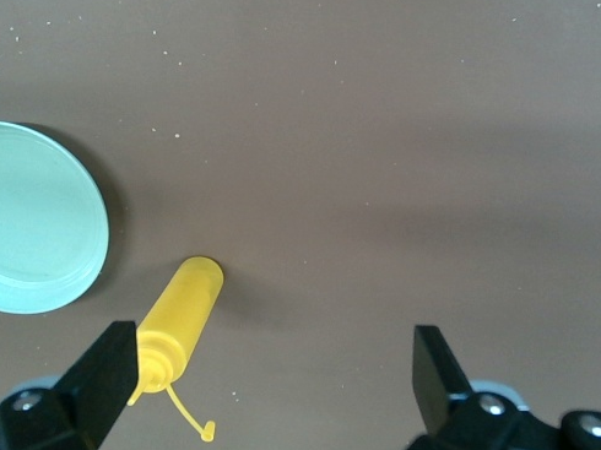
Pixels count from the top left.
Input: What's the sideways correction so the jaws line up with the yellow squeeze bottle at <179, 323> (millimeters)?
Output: left by 92
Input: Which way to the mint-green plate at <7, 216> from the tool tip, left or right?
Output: left
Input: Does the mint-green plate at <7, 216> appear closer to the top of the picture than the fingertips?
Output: yes
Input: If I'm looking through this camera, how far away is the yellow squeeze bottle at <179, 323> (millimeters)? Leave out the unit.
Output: 378
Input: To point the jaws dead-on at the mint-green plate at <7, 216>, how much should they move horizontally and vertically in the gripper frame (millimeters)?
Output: left by 291, then down by 30
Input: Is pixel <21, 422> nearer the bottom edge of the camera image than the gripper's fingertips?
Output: yes
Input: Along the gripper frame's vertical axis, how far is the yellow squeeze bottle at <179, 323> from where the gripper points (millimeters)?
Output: down by 93
